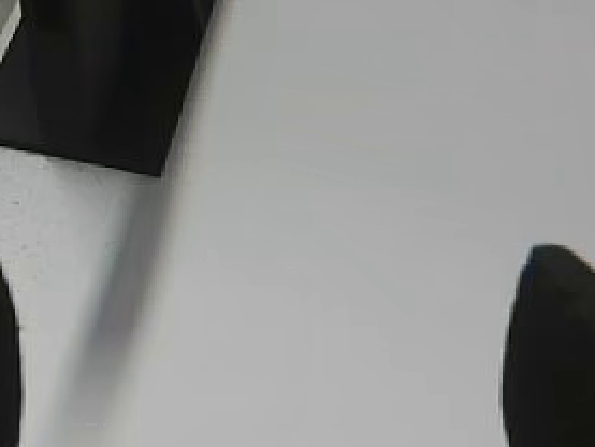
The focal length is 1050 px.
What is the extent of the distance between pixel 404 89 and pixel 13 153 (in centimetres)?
16.5

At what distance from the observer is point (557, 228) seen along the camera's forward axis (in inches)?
16.55

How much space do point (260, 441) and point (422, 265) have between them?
0.093 m

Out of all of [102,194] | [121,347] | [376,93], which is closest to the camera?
[121,347]

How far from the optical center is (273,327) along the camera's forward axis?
1.264 feet

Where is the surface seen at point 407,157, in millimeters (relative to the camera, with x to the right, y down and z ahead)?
(45, -27, 431)

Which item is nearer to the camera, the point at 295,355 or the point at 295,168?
the point at 295,355

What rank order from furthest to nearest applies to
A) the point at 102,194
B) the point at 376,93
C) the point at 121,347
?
the point at 376,93
the point at 102,194
the point at 121,347

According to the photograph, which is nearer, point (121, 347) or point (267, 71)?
point (121, 347)

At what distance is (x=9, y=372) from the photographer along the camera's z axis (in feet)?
0.369

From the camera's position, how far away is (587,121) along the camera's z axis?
0.451 meters

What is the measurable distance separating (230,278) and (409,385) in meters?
0.075

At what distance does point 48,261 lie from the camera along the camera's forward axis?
1.277 feet

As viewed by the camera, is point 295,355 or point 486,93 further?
point 486,93

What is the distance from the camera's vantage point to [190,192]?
412 millimetres

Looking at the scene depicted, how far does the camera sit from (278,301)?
39.1cm

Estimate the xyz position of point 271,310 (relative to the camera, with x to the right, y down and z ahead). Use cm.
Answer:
(-0.9, 3.1, 38.9)

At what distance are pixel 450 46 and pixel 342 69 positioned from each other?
52mm

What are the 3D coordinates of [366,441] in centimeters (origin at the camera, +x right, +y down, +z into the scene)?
(2.3, 7.3, 36.7)

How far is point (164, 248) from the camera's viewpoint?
39.7 cm

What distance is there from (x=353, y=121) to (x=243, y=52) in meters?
0.058

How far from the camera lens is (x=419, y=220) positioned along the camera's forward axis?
416 millimetres

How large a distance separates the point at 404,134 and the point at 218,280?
104mm
